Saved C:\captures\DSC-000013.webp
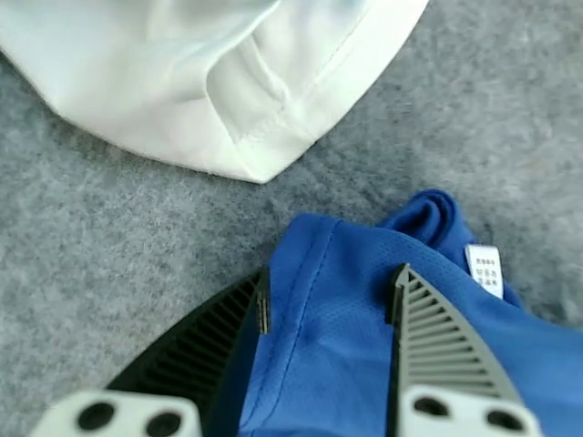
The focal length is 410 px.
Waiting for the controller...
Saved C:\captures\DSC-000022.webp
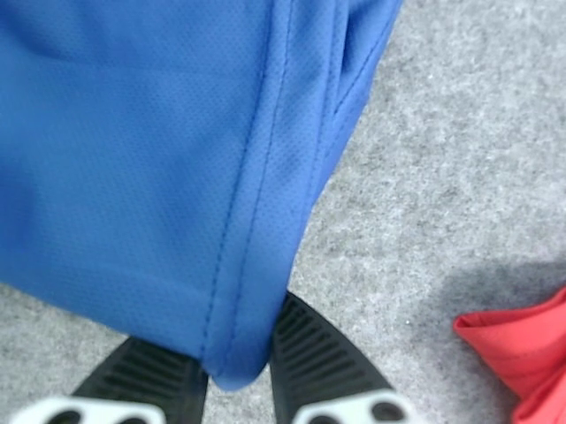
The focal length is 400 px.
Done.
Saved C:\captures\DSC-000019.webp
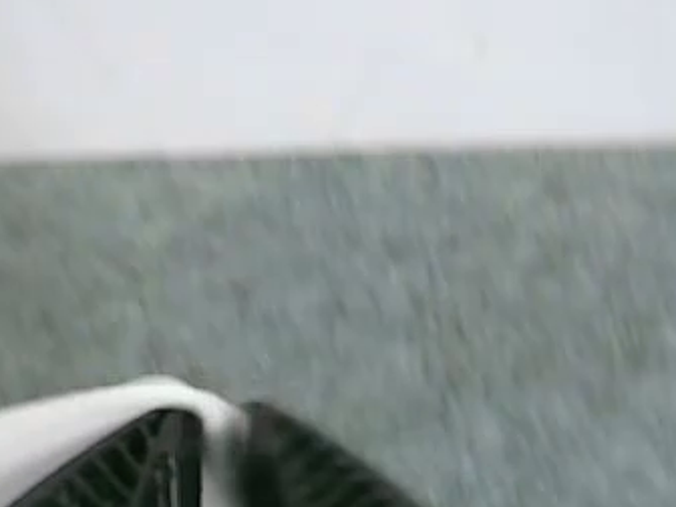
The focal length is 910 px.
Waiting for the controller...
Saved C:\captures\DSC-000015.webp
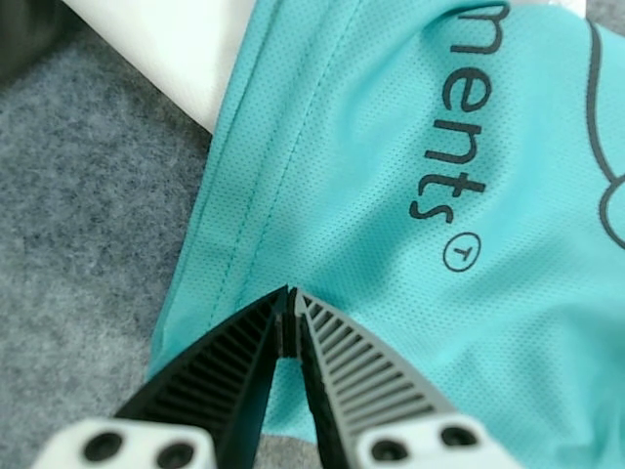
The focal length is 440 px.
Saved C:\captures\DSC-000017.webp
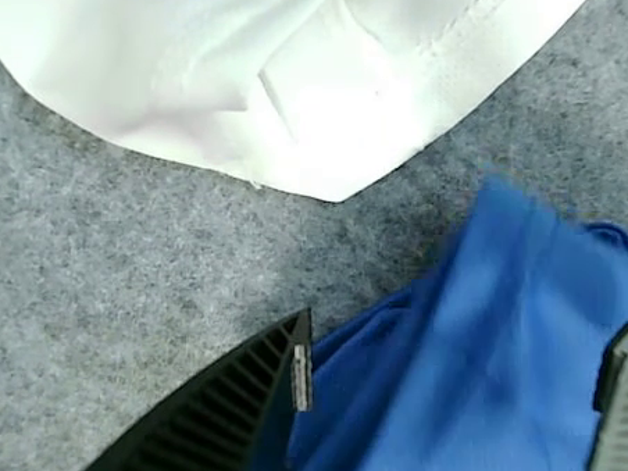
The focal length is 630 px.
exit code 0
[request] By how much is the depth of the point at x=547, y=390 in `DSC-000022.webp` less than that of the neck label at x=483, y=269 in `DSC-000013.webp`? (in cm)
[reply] 2.9
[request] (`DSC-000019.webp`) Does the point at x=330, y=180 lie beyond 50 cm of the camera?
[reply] no
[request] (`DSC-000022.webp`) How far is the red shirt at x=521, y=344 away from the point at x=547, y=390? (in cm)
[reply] 1.4
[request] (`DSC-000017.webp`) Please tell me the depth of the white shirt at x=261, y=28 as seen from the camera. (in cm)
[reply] 10.2
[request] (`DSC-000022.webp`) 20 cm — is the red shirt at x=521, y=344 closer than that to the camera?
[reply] yes
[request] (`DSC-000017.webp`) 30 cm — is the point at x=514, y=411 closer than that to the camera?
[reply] yes
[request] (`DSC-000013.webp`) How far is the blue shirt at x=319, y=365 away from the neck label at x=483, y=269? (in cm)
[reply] 6.6
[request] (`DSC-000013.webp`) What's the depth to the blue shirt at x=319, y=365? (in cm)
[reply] 13.7
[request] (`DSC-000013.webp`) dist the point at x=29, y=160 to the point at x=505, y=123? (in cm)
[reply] 16.0
